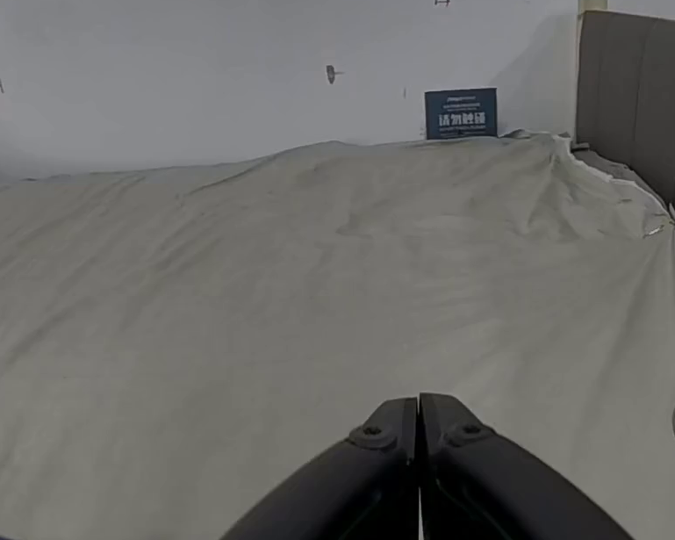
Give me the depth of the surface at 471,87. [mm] 1116 mm
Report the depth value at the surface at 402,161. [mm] 1014 mm
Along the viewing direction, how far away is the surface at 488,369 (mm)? 472 mm
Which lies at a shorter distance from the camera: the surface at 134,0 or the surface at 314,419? the surface at 314,419
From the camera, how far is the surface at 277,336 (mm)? 572 mm
